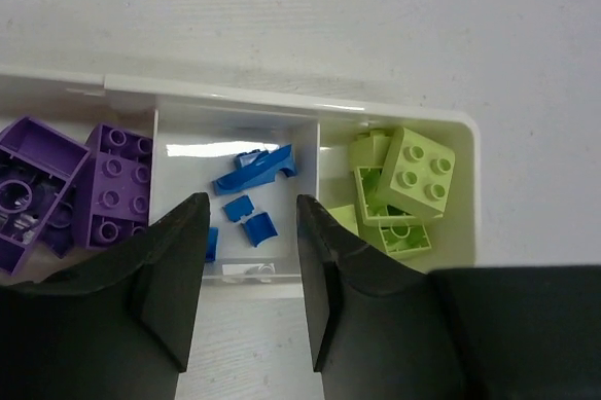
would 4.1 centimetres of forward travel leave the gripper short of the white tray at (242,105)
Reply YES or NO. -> YES.
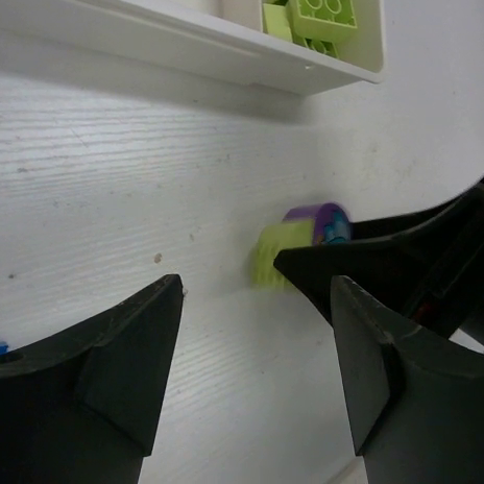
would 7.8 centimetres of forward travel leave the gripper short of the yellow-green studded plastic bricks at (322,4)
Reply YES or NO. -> YES.
